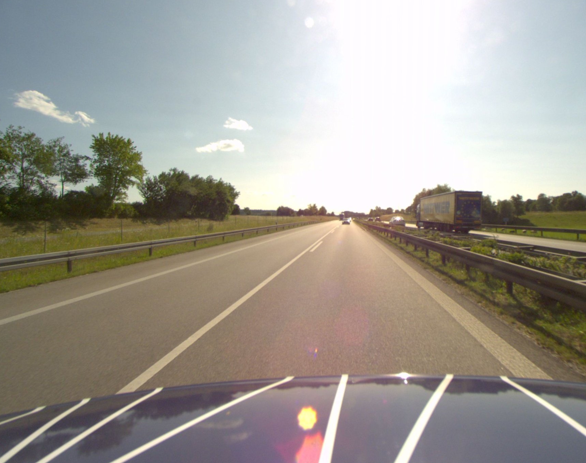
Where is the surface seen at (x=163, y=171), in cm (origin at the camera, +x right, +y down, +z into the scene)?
(-2403, -1180, 6486)

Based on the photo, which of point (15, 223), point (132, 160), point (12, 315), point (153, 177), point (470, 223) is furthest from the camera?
point (153, 177)

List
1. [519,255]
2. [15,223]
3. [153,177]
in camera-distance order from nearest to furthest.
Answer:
[519,255], [15,223], [153,177]

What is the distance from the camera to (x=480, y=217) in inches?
953

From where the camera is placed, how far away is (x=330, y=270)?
981 cm

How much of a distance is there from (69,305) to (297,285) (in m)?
4.77

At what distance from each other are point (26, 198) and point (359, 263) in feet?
134

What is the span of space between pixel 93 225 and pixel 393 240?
133 feet

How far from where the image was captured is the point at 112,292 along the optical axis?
8.53 meters

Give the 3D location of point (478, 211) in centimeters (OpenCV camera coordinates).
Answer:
(1602, -164, 2420)

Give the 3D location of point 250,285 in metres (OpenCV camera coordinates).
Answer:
(-0.97, 1.34, 8.20)

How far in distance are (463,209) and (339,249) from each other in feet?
50.5

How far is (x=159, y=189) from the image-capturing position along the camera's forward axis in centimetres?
6028

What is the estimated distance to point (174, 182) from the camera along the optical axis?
61.5 meters

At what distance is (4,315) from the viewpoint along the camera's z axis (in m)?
7.16

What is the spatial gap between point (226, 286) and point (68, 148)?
45.3 meters

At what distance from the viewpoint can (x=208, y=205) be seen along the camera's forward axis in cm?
8109

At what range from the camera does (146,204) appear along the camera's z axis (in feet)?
193

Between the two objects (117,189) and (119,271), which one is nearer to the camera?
(119,271)

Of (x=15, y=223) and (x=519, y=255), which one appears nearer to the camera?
(x=519, y=255)

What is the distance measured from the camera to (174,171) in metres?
68.0

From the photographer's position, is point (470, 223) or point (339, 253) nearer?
point (339, 253)

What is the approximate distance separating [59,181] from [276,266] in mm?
44070
